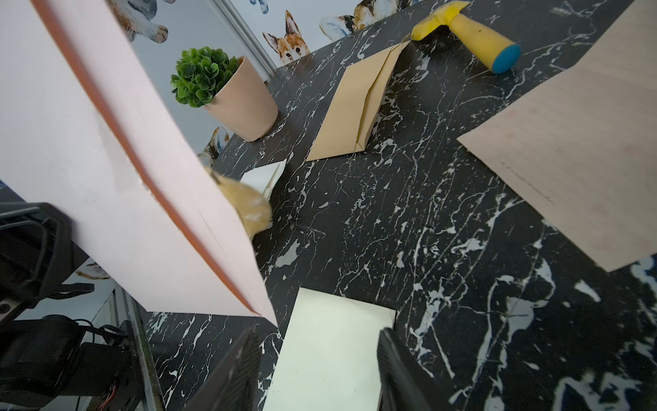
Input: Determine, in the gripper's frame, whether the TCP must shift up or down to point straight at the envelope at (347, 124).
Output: up
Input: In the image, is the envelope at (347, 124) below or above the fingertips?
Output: above
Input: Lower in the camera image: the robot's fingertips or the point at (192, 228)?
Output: the robot's fingertips
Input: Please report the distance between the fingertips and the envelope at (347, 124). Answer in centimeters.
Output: 30.4
